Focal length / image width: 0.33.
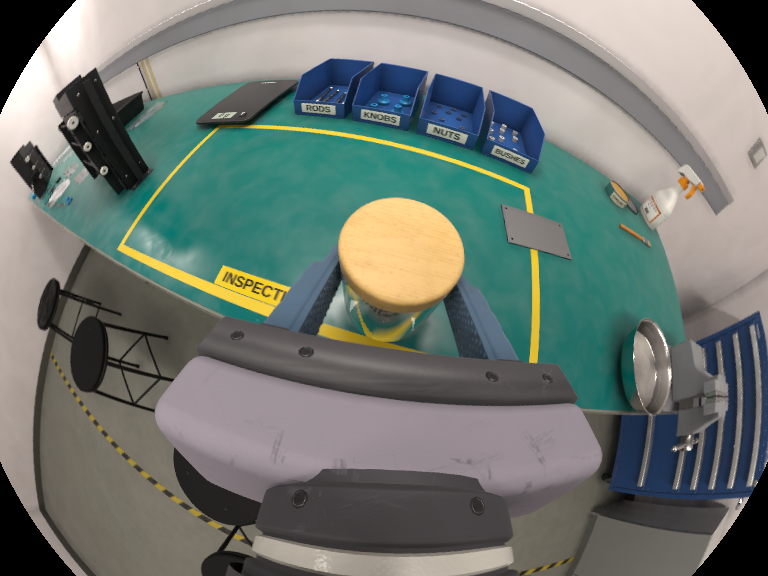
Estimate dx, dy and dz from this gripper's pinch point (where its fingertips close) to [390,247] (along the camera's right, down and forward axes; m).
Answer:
(-0.005, -0.006, -0.057)

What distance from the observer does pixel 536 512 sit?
694mm

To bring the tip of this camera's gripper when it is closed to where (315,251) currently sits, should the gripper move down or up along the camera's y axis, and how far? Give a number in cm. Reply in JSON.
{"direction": "up", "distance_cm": 2.2}

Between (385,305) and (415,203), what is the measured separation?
0.076 metres

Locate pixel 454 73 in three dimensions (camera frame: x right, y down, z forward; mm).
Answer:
(159, -485, 415)

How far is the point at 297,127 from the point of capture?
375mm

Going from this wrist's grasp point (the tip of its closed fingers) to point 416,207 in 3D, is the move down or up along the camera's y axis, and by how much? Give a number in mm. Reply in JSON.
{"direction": "up", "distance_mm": 36}

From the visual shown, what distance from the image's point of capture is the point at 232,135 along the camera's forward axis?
0.362 m

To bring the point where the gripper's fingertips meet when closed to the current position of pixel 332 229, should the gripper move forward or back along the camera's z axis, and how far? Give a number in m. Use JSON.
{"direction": "forward", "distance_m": 0.079}

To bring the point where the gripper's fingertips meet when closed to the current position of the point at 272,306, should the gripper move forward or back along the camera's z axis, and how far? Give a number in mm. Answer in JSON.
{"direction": "forward", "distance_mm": 35}

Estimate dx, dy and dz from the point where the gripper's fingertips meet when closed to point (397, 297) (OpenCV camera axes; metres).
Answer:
(-0.002, 0.024, -0.070)

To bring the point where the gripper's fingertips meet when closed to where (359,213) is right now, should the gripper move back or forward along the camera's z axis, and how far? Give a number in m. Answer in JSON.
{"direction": "back", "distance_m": 0.048}

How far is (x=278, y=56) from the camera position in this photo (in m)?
0.429

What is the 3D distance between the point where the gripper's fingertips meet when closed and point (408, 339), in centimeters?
7.8

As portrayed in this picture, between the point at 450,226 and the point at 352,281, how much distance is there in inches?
2.97

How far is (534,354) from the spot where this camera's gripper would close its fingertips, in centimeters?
19.0

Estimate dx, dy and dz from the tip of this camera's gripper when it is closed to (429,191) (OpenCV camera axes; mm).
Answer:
(53, -114, 121)

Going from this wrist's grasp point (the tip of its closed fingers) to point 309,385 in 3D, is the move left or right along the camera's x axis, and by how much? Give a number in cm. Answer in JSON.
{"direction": "left", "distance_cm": 2.9}

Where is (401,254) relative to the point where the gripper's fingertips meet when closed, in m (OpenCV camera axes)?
(0.001, -0.001, -0.058)

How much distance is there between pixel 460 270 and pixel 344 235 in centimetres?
7.4
